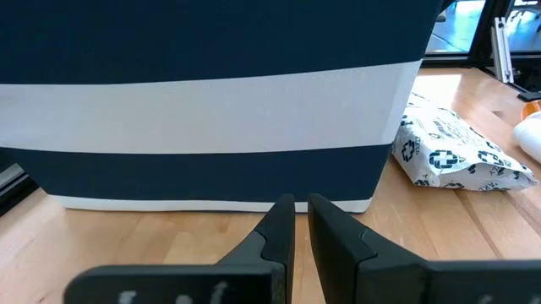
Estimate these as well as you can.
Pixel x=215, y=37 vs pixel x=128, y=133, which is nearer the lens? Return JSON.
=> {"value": "pixel x=215, y=37"}
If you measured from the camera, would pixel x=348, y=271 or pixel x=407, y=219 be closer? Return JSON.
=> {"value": "pixel x=348, y=271"}
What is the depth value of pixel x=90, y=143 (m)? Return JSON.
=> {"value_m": 0.227}
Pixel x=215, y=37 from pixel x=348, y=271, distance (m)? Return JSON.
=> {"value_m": 0.151}
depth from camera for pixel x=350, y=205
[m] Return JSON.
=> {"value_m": 0.258}
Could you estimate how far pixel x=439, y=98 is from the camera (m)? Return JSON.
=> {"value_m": 0.493}
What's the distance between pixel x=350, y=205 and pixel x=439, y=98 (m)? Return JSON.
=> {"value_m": 0.361}
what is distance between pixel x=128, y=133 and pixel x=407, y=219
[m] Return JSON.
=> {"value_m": 0.262}
